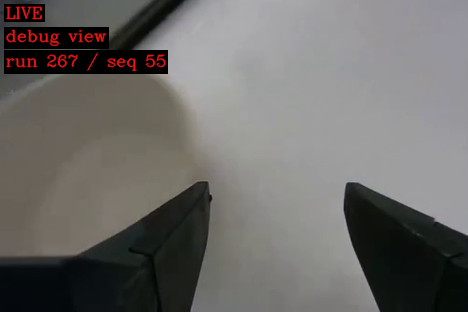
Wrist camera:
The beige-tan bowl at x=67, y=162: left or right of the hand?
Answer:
left
